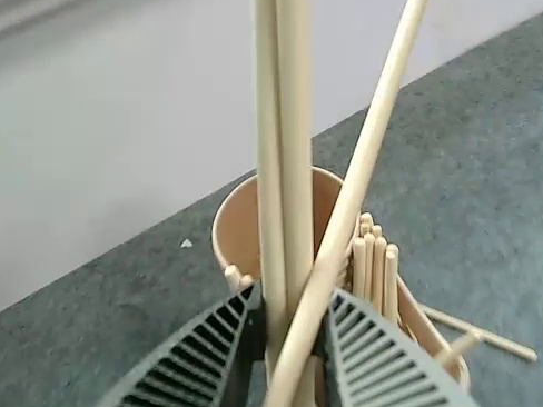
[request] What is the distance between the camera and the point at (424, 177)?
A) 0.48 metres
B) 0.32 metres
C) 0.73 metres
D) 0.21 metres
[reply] A) 0.48 metres
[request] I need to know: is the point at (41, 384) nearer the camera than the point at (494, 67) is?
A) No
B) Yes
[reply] B) Yes
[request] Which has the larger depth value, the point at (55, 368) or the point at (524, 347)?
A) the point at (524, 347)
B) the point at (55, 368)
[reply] B) the point at (55, 368)
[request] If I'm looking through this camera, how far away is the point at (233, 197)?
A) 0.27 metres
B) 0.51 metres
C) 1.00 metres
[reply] A) 0.27 metres
